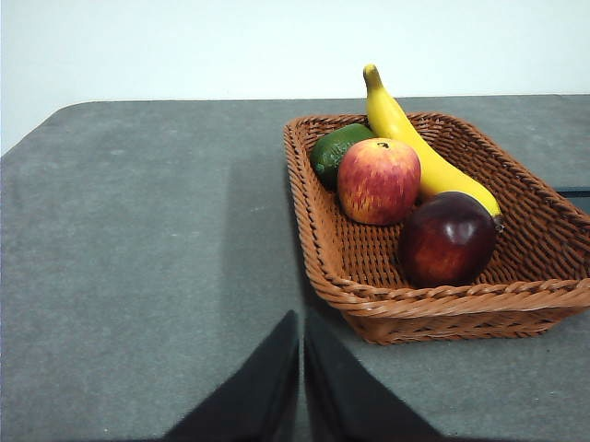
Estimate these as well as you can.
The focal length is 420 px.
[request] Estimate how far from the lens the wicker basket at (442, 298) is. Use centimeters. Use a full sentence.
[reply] The wicker basket at (442, 298) lies at roughly 22 centimeters from the camera.
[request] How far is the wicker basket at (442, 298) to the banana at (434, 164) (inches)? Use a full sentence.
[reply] The banana at (434, 164) lies at a distance from the wicker basket at (442, 298) of about 7 inches.
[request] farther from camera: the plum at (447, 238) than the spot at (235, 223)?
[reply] No.
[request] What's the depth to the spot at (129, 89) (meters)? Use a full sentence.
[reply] The camera sees the spot at (129, 89) at a depth of 0.68 meters.
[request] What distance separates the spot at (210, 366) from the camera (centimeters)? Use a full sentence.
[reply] Looking through the camera, the spot at (210, 366) is about 25 centimeters away.
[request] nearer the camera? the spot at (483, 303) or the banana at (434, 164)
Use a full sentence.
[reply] For the spot at (483, 303) versus the banana at (434, 164), closer to the camera is the spot at (483, 303).
